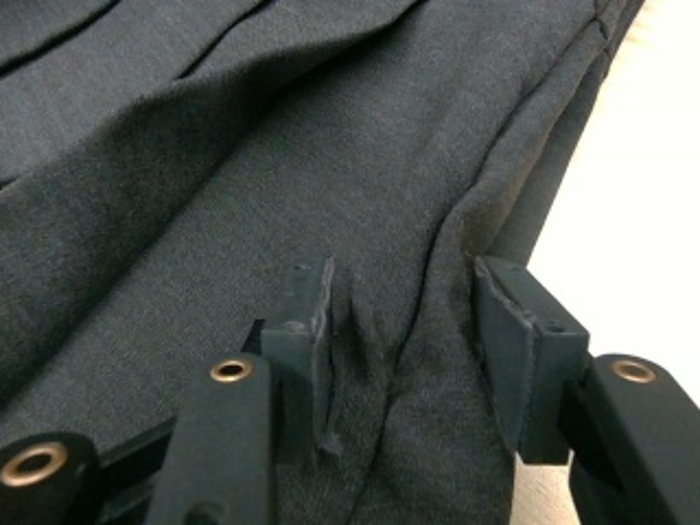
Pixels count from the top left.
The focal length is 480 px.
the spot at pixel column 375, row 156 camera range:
13.7 cm
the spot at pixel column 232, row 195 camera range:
13.8 cm
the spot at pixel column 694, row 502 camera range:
4.6 cm
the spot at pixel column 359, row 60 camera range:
16.4 cm
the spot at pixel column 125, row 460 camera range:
6.4 cm
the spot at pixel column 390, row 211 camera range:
12.2 cm
